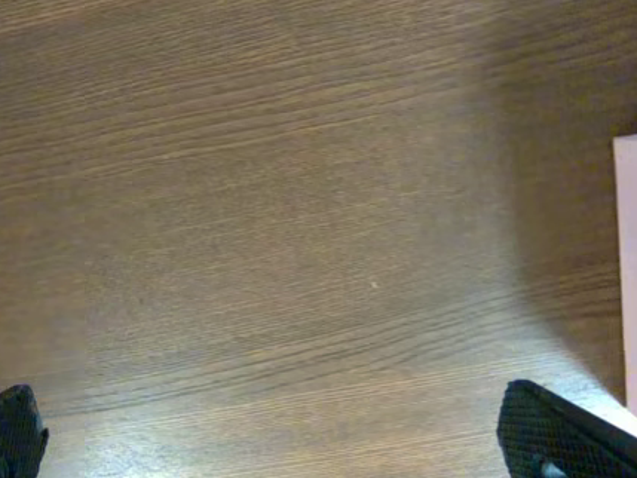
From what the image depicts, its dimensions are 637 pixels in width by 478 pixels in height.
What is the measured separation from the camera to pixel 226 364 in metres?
0.341

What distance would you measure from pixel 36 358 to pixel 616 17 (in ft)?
1.470

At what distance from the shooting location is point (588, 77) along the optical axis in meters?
0.311

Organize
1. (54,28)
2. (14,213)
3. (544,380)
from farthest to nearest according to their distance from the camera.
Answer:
(544,380) → (14,213) → (54,28)

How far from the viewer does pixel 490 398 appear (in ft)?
1.145

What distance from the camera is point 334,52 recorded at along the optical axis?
0.305m

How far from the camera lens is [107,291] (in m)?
0.330

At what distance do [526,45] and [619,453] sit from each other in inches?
11.55

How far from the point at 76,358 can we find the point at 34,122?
0.170 metres

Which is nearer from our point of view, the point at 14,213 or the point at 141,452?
the point at 14,213

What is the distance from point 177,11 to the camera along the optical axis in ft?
0.977

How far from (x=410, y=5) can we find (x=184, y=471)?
360mm

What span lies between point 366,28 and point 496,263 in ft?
0.572

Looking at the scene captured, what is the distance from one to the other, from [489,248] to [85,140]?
279 mm

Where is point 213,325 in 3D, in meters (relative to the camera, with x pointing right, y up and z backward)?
(-0.075, -0.061, -0.336)

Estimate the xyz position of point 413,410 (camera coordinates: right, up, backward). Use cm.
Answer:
(6.7, -12.2, -35.0)

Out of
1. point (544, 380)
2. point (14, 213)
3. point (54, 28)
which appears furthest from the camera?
point (544, 380)

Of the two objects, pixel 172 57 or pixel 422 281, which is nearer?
pixel 172 57

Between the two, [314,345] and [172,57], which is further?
[314,345]

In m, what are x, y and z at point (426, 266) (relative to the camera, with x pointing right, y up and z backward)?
(0.072, -0.019, -0.331)

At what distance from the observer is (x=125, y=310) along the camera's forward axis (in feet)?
1.091

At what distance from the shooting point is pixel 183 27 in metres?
0.300

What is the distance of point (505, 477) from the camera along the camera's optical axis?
36.1 centimetres
